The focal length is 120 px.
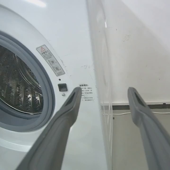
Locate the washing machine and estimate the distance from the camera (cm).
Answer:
(73, 35), 23.5 cm

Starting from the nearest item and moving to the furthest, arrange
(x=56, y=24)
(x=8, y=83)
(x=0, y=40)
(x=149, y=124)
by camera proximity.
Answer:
1. (x=149, y=124)
2. (x=56, y=24)
3. (x=0, y=40)
4. (x=8, y=83)

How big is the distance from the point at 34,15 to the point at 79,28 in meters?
0.09

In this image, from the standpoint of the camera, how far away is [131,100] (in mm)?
93

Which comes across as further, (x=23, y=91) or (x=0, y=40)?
(x=23, y=91)

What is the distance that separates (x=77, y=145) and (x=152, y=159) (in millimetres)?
358

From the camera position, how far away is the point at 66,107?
0.287 ft

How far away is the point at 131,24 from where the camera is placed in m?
0.65

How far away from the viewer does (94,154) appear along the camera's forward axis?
379mm

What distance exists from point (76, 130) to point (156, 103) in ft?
2.33

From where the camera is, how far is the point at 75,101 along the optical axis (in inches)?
3.63

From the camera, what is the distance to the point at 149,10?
1.953ft

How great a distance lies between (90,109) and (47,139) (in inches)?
9.56

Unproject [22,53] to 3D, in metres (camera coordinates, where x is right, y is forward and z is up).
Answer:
(-0.150, 0.300, 0.078)

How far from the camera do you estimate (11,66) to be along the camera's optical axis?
711 millimetres

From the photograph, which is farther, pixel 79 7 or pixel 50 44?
pixel 50 44

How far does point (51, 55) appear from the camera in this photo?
0.29m

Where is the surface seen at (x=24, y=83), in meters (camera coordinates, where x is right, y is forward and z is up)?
(-0.362, 0.755, 0.013)
